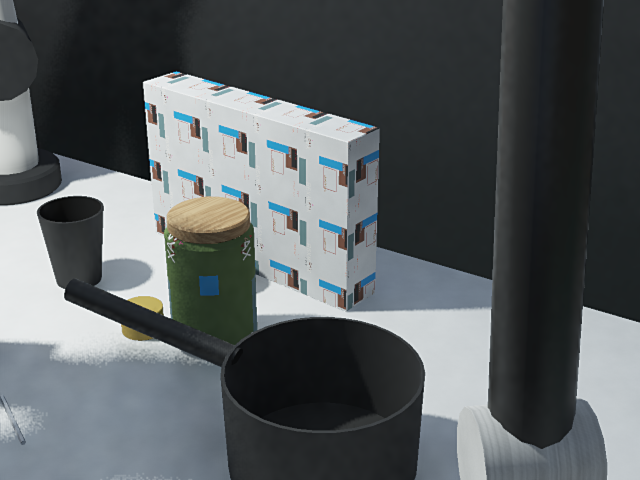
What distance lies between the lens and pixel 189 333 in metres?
0.874

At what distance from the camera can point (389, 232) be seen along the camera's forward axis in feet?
4.928

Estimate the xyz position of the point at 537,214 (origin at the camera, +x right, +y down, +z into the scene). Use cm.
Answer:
(13.6, -1.6, 62.6)

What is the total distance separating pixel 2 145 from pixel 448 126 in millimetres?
601

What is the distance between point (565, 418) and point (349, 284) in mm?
441

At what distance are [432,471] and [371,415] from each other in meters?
0.089

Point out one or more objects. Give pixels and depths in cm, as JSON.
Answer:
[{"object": "cup", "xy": [73, 239], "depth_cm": 110.9}, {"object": "pot", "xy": [300, 392], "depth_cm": 93.9}]

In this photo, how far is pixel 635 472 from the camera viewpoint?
2.834 feet

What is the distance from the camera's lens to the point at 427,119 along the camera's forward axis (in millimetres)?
1390

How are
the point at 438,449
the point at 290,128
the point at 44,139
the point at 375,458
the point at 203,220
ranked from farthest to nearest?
the point at 44,139 > the point at 290,128 > the point at 203,220 > the point at 438,449 > the point at 375,458

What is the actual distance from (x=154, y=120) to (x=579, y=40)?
70.1cm

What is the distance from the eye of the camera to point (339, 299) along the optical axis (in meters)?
1.102

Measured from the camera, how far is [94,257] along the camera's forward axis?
1.137 meters

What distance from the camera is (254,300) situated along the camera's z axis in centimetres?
102.5

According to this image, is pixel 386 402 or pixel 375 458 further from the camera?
pixel 386 402

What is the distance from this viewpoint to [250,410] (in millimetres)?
910

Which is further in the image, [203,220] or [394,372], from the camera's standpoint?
[203,220]

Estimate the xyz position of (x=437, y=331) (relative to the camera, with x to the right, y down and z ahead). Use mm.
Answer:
(125, 97, 1067)
